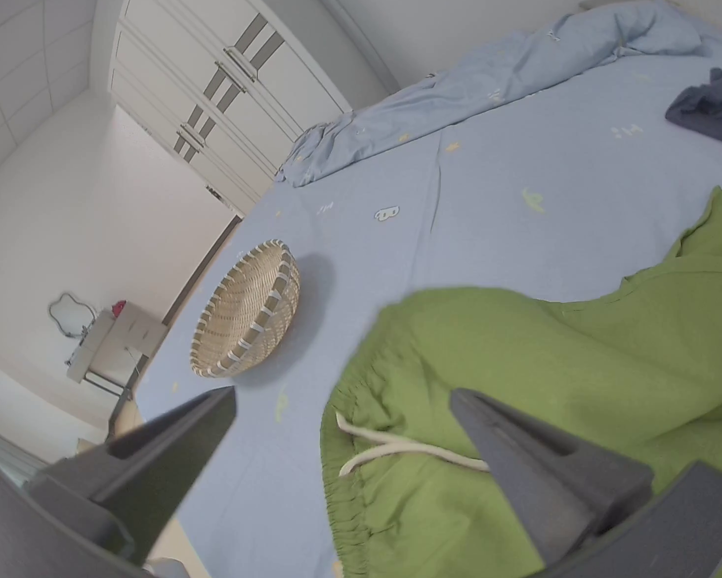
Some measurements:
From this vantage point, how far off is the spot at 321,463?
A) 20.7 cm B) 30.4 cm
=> A) 20.7 cm
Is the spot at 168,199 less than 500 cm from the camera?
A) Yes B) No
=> A) Yes
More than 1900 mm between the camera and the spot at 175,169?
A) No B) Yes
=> B) Yes
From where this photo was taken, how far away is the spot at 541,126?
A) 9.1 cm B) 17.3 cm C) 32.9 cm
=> C) 32.9 cm
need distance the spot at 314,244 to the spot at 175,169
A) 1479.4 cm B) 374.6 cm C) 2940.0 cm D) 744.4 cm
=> B) 374.6 cm
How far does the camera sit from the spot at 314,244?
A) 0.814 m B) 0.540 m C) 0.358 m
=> B) 0.540 m
